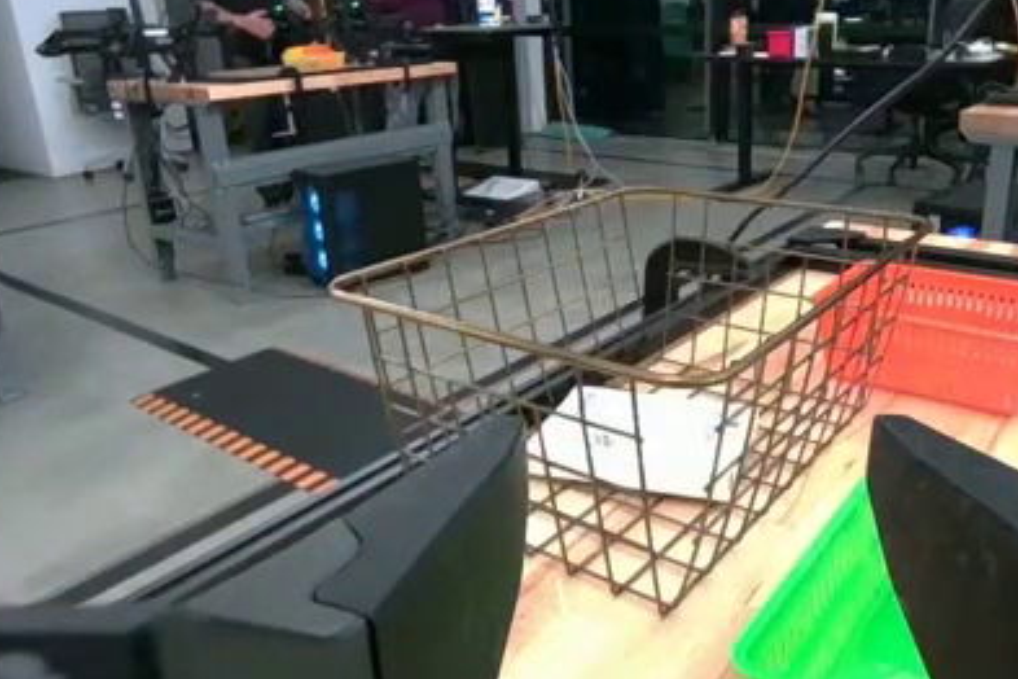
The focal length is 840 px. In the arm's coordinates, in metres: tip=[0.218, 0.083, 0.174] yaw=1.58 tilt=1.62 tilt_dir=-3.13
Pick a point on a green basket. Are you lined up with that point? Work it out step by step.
Green basket: at (827, 662)
Spot straight below the gripper: below the image
Error right in the image: about 0.063 m
Error up in the image: about 0.161 m
Image right, in the arm's axes = (cos(yaw), sin(yaw)) = (cos(1.58), sin(1.58)) = (-0.009, 1.000)
Image up, in the arm's axes = (-sin(yaw), cos(yaw)) = (-1.000, -0.009)
Move = error right * image right + error up * image up = 0.063 * (-0.009, 1.000) + 0.161 * (-1.000, -0.009) = (-0.162, 0.062) m
Target = tip + move = (0.218, 0.083) + (-0.162, 0.062) = (0.056, 0.145) m
Length of the move = sqrt((-0.162)^2 + 0.062^2) = 0.173 m
Lined up (within 0.02 m)? 0.173 >= 0.02, so no
